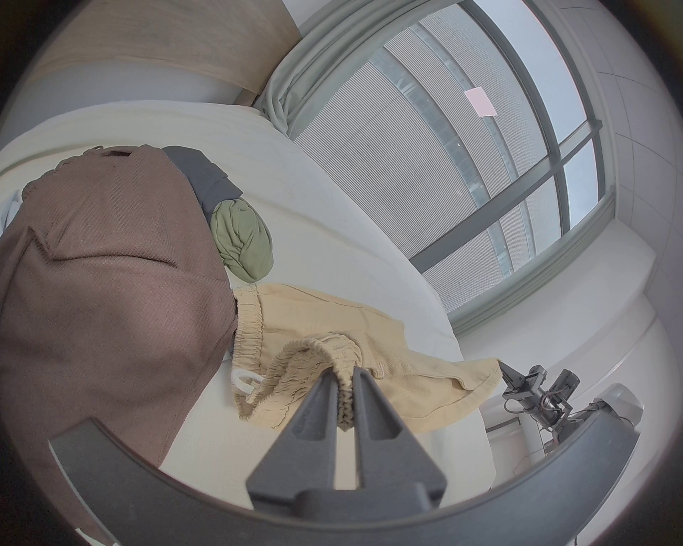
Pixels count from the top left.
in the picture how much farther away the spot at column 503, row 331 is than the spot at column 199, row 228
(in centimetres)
approx. 128.5 centimetres
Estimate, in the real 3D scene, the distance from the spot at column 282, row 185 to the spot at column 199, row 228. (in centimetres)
approx. 34.0 centimetres
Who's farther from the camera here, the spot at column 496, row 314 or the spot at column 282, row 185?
the spot at column 496, row 314
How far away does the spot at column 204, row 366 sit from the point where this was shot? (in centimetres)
approx. 13.1 centimetres
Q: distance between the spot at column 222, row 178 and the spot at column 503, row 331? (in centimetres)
approx. 233.7 centimetres
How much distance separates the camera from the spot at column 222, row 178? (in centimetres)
approx. 23.6 centimetres
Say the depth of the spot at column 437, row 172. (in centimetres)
approx. 107.3 centimetres
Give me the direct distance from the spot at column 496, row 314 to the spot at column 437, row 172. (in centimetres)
approx. 155.7 centimetres
